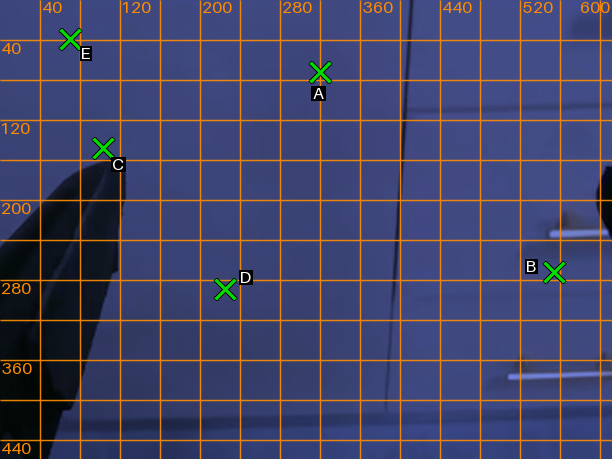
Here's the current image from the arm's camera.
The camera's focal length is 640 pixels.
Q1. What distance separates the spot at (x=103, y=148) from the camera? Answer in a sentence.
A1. From the look of it, the spot at (x=103, y=148) is 487mm from the camera.

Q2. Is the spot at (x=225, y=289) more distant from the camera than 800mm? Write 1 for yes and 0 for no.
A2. 0

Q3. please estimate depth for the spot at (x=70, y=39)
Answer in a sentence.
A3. The spot at (x=70, y=39) sits 425mm from the camera.

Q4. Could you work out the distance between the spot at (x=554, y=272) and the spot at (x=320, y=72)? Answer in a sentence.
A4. The Euclidean distance from the spot at (x=554, y=272) to the spot at (x=320, y=72) measures 305mm.

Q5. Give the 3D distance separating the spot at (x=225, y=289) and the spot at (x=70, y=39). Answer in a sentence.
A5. In the real scene, the spot at (x=225, y=289) and the spot at (x=70, y=39) are separated by 269mm, point to point.

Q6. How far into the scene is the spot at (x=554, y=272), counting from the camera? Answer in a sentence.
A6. The distance from the camera to the spot at (x=554, y=272) comes out to 587mm.

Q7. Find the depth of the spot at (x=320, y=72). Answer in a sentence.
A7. From where the picture was taken, the spot at (x=320, y=72) is about 442mm away.

